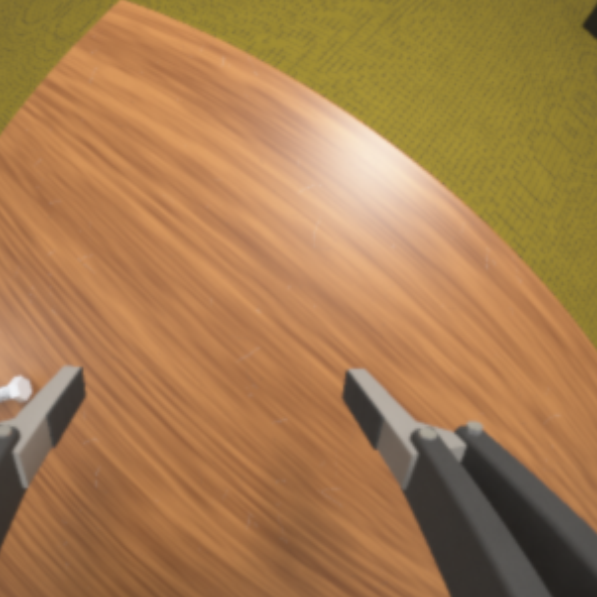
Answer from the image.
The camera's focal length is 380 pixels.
The bolt at pixel (16, 389) lies at roughly 7.8 in from the camera.
The spot at pixel (562, 385) lies at roughly 8.0 in from the camera.
The distance from the bolt at pixel (16, 389) to the spot at pixel (254, 522) is 7.0 in.
Depth-wise, of the spot at pixel (570, 233) and the spot at pixel (254, 522), the nearer is the spot at pixel (254, 522).
The spot at pixel (363, 326) lies at roughly 8.3 in from the camera.
